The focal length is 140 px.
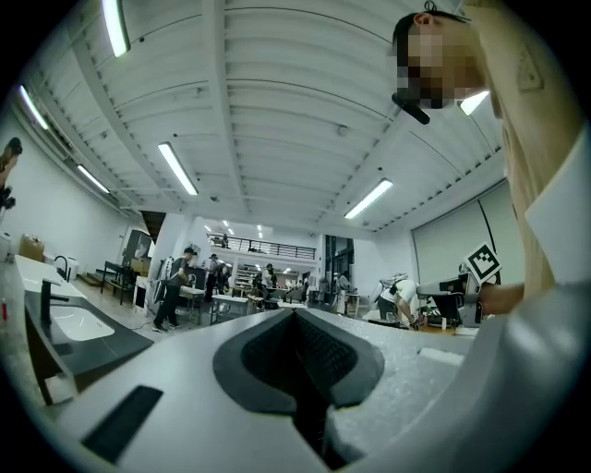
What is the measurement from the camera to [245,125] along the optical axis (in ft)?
4.559

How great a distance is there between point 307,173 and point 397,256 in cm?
317.0

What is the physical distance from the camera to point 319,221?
3658 mm

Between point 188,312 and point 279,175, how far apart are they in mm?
3393

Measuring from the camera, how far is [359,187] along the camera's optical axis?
2.329 meters

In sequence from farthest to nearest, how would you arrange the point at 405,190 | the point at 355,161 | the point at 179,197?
1. the point at 179,197
2. the point at 405,190
3. the point at 355,161

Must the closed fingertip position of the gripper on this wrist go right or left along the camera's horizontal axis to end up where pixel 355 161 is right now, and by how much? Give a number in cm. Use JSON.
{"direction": "right", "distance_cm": 89.8}

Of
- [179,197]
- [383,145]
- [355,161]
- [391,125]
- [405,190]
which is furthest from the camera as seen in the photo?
[179,197]

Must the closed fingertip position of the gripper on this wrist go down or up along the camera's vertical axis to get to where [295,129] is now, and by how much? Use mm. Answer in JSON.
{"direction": "up", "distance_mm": 1381}

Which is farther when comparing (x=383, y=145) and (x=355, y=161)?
(x=355, y=161)

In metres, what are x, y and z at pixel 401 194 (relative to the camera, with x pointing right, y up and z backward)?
(2.141, 0.883, -2.331)

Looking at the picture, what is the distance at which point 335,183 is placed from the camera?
91.25 inches

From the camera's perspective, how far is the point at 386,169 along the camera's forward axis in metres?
1.840

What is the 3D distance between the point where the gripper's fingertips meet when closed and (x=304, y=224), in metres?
3.639

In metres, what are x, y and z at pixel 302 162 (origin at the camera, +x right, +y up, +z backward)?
(0.120, 1.152, -1.947)

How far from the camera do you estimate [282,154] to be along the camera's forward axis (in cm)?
182.9

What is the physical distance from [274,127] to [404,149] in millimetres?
1763

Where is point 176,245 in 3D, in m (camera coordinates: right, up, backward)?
(-2.783, -0.164, -2.730)

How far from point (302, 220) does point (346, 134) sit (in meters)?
2.465

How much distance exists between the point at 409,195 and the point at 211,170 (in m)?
3.835

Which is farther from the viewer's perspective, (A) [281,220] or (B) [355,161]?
(A) [281,220]

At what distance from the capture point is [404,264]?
3.012 meters

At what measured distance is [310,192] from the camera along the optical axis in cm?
263.0

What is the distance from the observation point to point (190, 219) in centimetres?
301.8

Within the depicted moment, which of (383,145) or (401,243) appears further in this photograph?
(401,243)

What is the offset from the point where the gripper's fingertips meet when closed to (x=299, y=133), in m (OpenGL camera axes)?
(0.057, 1.363, -1.388)

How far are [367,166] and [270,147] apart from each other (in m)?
1.408
